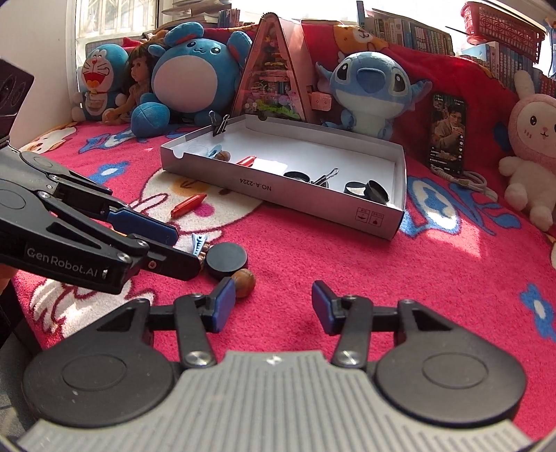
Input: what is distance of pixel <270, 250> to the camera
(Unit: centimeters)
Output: 21.9
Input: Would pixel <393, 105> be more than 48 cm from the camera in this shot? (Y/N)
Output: N
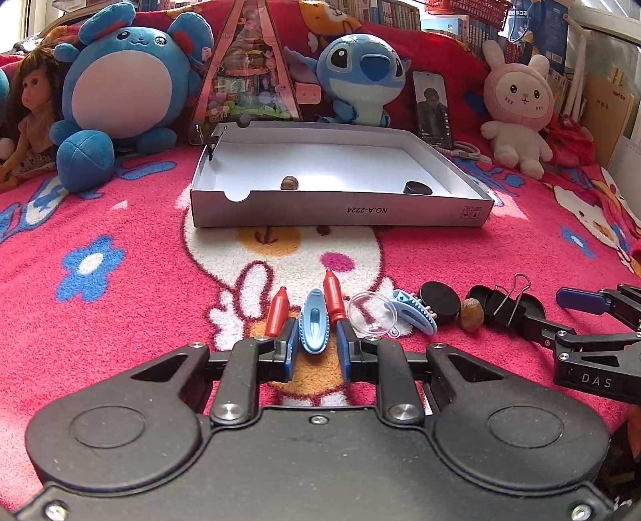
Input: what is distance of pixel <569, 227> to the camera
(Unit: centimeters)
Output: 34.5
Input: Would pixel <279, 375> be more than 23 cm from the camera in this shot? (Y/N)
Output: N
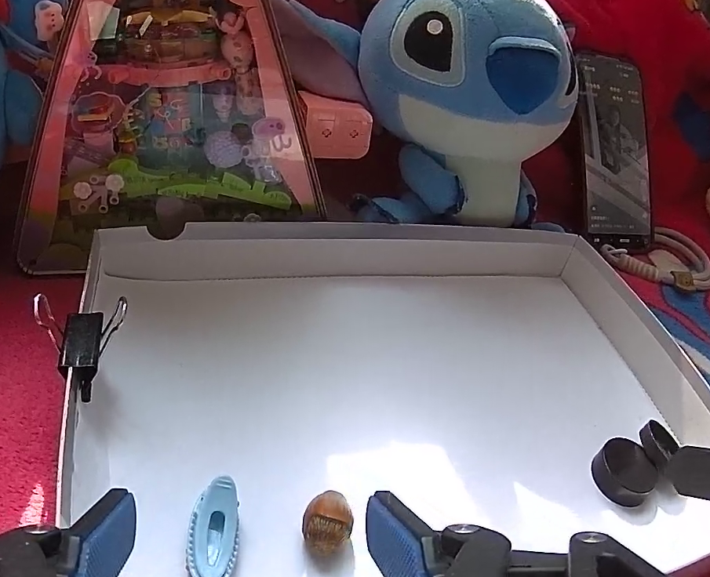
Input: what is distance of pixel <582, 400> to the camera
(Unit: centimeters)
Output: 28.7
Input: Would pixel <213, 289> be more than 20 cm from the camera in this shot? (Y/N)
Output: Y
